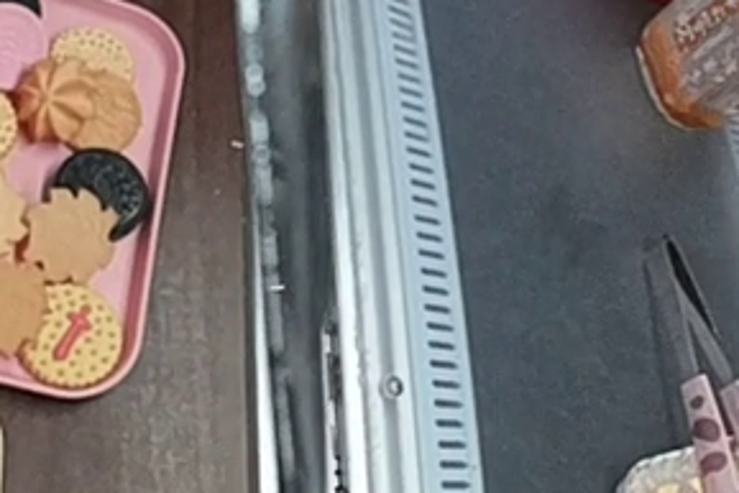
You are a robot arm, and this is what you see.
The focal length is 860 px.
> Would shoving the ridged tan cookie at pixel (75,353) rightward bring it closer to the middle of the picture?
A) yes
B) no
A) yes
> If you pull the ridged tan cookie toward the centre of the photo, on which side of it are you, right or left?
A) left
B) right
B) right
